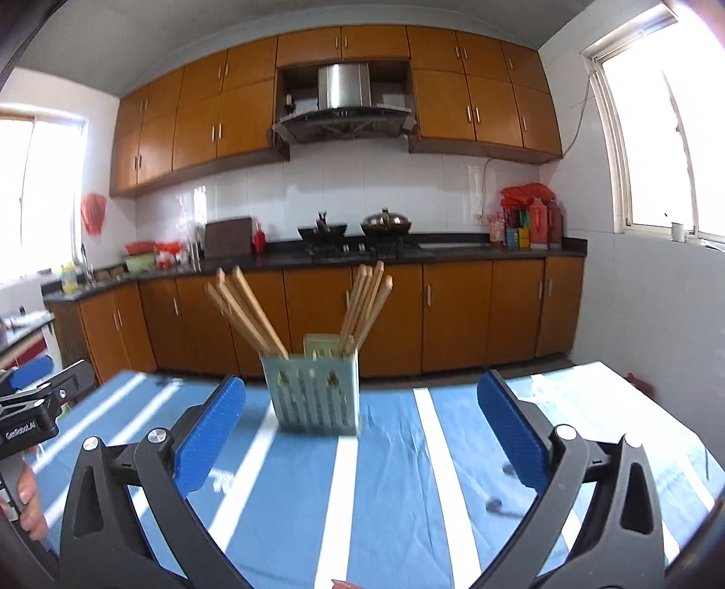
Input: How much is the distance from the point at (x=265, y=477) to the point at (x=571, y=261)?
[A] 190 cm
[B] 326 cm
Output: A
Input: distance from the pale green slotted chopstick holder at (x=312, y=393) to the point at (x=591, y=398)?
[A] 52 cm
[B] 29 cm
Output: A
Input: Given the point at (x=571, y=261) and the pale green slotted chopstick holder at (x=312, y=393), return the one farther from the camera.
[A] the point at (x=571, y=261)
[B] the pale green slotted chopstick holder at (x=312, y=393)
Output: A
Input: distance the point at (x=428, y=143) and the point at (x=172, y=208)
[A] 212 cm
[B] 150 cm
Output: A
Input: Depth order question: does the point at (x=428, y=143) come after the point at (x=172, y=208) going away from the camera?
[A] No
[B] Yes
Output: A
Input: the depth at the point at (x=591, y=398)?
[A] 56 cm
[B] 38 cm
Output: B
